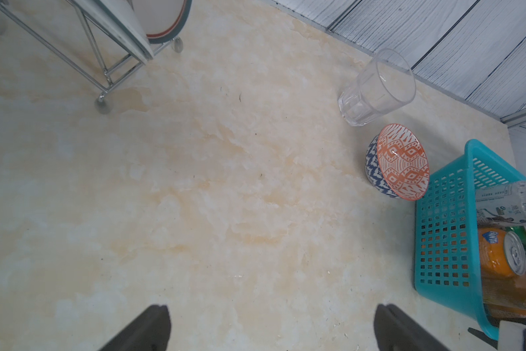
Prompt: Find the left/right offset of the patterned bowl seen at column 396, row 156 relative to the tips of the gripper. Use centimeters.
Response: 22 cm to the right

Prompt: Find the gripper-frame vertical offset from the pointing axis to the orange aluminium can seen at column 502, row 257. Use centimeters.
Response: 14 cm down

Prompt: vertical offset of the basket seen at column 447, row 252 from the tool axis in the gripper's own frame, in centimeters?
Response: 14 cm down

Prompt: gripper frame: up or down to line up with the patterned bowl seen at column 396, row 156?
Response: down

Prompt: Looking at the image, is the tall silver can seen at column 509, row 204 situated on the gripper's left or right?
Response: right

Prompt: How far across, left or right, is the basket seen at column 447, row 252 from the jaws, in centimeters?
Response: 27 cm to the right

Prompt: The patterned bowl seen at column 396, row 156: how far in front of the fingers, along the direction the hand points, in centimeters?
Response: 28 cm

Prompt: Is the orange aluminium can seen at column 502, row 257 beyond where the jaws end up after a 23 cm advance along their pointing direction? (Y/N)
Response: N

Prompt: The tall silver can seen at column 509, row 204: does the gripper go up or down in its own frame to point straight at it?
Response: down

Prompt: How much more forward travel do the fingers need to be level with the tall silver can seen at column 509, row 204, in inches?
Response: 8 in

